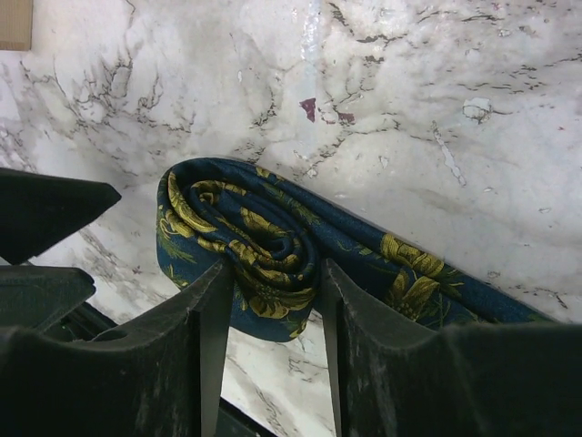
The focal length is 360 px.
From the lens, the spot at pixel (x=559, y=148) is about 0.102 m away.
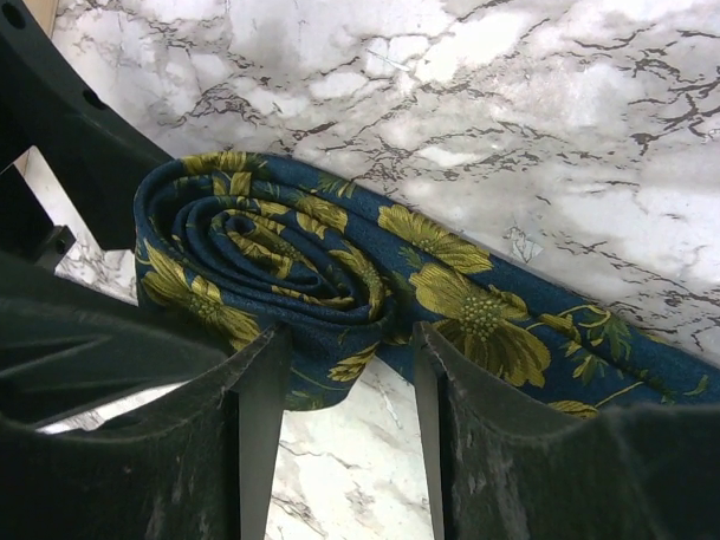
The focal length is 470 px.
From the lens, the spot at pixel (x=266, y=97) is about 0.184 m away.
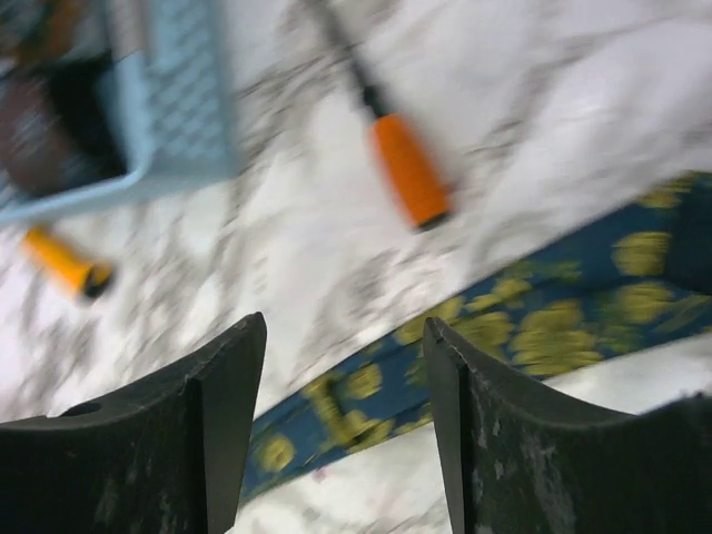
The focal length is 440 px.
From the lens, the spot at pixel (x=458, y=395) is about 0.094 m away.
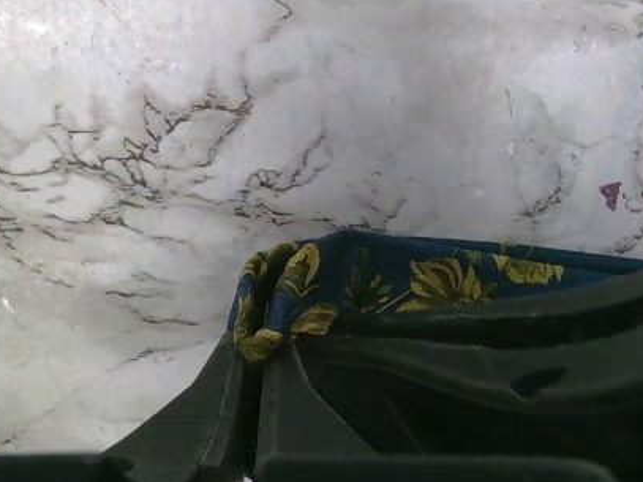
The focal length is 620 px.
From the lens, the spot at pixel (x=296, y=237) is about 0.191 m away.
